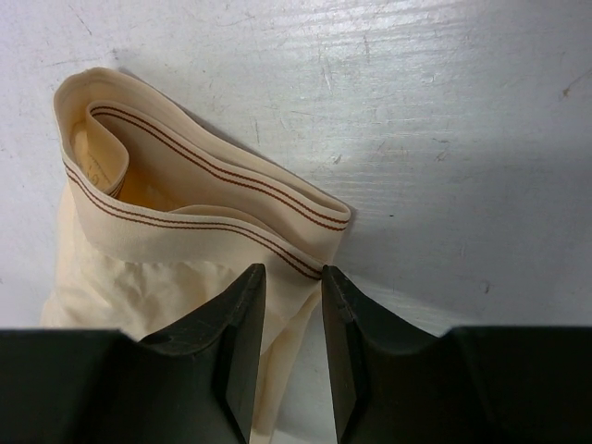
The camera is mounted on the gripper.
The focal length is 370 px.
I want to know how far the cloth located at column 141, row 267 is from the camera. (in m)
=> The camera is 0.161 m from the cloth located at column 141, row 267.
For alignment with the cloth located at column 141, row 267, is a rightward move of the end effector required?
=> no
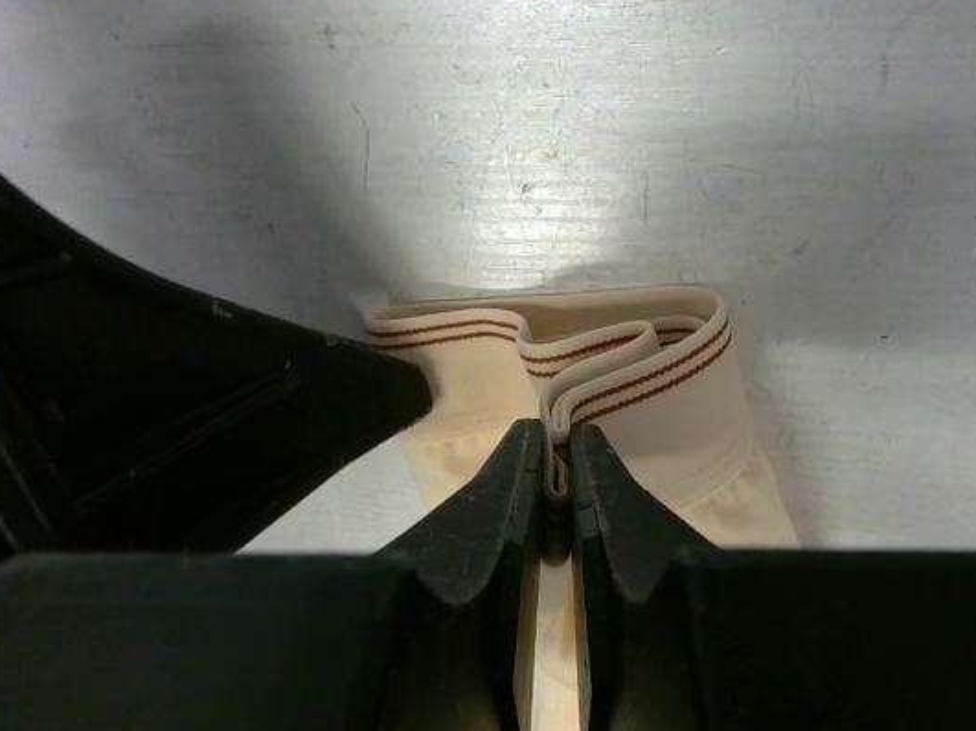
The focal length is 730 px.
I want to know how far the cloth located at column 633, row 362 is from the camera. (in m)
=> The camera is 0.155 m from the cloth located at column 633, row 362.
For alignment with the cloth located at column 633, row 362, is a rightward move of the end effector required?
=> yes
